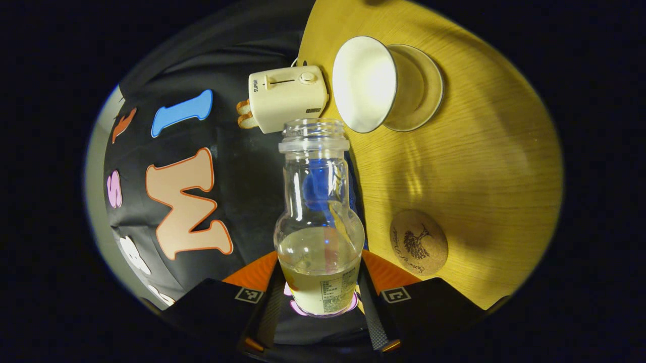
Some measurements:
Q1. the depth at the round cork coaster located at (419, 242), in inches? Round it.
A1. Close to 7 inches.

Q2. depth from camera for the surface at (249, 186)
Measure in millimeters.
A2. It's 523 millimeters away.

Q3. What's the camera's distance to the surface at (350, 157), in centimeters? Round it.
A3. It's 34 centimeters away.

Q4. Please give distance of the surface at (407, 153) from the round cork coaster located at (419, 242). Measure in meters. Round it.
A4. Around 0.14 meters, point to point.

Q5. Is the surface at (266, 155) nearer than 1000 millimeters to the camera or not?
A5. yes

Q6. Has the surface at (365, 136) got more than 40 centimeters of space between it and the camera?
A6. no

